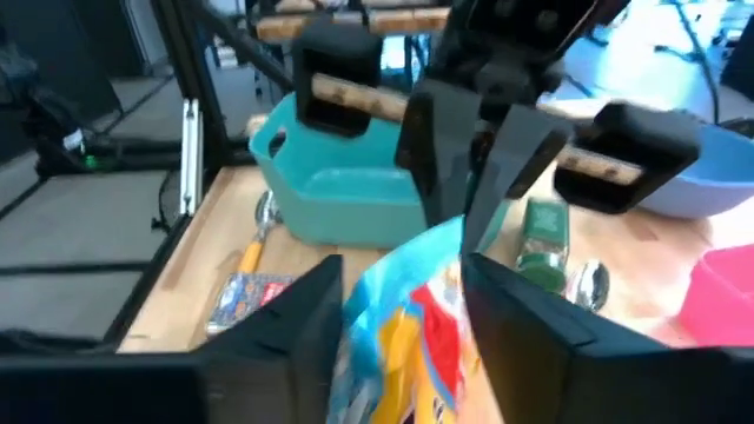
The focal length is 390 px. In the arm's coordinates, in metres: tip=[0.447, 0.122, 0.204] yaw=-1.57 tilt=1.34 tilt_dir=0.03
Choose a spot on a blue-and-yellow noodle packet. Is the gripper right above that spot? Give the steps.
Blue-and-yellow noodle packet: at (407, 353)
Where the gripper would land: (411, 275)
Error right in the picture ≈ -0.003 m
Error up in the picture ≈ -0.022 m
Picture right, in the arm's axes = (cos(yaw), sin(yaw)) = (cos(-1.57), sin(-1.57)) = (0.001, -1.000)
Picture up, in the arm's axes = (-sin(yaw), cos(yaw)) = (1.000, 0.001)
Move = error right * picture right + error up * picture up = -0.003 * (0.001, -1.000) + (-0.022) * (1.000, 0.001) = (-0.022, 0.003) m
New position = tip + move = (0.447, 0.122) + (-0.022, 0.003) = (0.425, 0.125) m
Distance to move = sqrt((-0.022)^2 + 0.003^2) = 0.022 m
Lined up (within 0.02 m)? 0.022 >= 0.02, so no
